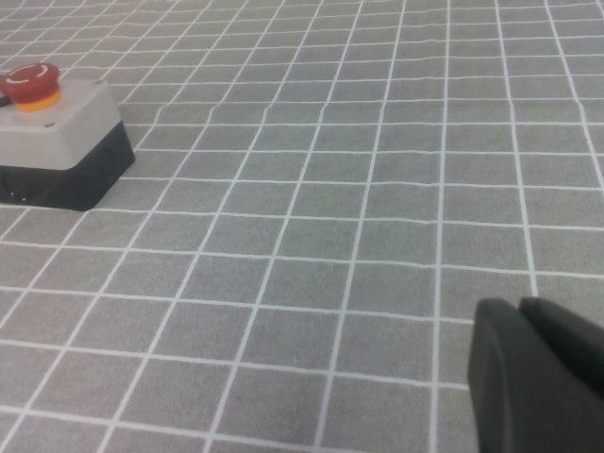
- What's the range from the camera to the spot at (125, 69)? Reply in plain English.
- In camera coordinates, the spot at (125, 69) has a depth of 56.3 cm.
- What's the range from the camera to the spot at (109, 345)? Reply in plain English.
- In camera coordinates, the spot at (109, 345) has a depth of 29.3 cm.
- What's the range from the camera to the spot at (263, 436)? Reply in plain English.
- In camera coordinates, the spot at (263, 436) has a depth of 24.1 cm.
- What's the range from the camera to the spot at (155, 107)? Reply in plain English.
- In camera coordinates, the spot at (155, 107) has a depth of 49.6 cm.
